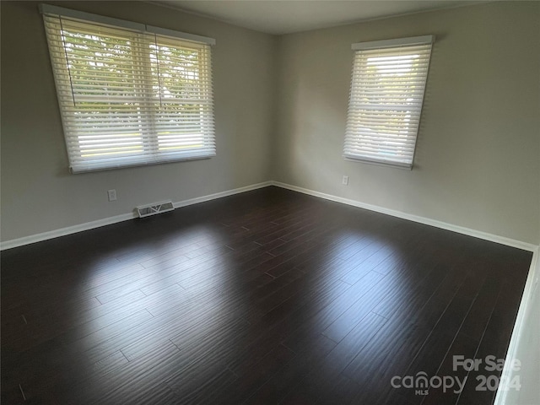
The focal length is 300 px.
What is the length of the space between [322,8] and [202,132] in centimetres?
205

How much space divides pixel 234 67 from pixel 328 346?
3.77 meters

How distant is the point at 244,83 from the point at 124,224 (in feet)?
8.47

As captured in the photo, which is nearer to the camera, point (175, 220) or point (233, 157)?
point (175, 220)

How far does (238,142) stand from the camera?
4.55 metres

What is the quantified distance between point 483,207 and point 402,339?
7.33 ft

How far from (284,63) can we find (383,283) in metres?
3.66

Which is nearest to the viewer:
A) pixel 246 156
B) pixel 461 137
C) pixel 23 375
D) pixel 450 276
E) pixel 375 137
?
pixel 23 375

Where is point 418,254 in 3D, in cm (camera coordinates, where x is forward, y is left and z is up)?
(293, -146, -51)

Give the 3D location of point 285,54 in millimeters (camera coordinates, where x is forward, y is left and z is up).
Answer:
(4598, -242, 2293)

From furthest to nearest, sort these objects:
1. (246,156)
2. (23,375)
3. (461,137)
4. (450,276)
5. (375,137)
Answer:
(246,156) > (375,137) > (461,137) > (450,276) > (23,375)

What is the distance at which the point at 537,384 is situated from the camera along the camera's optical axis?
0.85 m

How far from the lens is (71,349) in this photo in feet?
5.52

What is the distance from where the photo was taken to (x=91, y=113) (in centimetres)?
300

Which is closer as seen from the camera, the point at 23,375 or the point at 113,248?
the point at 23,375

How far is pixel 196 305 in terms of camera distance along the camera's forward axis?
81.7 inches

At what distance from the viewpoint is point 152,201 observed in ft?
12.2

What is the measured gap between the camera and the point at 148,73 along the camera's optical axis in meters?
3.33

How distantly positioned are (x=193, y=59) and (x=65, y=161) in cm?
190

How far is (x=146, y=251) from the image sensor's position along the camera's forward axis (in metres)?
2.82

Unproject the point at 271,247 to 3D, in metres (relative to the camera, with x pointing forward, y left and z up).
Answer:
(2.97, -0.01, -0.45)

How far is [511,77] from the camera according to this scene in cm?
287

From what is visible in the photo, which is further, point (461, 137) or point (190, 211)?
point (190, 211)
